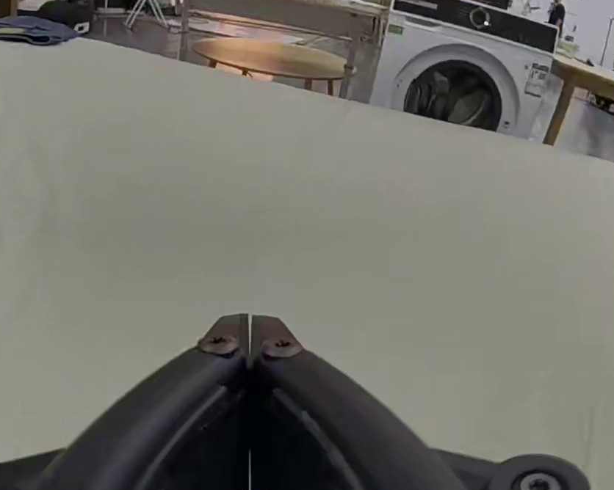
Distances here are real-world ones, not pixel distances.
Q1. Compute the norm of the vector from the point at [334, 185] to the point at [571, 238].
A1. Around 35.4 centimeters.

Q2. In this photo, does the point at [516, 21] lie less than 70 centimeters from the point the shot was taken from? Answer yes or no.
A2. No.

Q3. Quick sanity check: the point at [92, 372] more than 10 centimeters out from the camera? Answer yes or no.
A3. Yes.

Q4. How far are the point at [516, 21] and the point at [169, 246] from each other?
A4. Around 130.4 centimeters.

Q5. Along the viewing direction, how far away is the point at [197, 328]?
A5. Around 30.9 centimeters.

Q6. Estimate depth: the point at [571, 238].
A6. Around 53.4 centimeters.

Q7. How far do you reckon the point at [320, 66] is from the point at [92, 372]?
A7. Around 162.6 centimeters.

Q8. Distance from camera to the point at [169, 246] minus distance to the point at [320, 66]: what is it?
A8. Around -126.3 centimeters.

